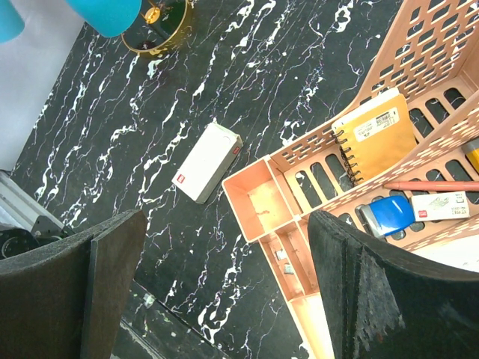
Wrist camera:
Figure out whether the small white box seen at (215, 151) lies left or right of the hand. Left
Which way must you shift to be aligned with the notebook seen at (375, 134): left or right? Right
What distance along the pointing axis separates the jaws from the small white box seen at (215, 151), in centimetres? 23.4 cm
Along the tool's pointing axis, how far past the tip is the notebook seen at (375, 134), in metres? 0.169 m
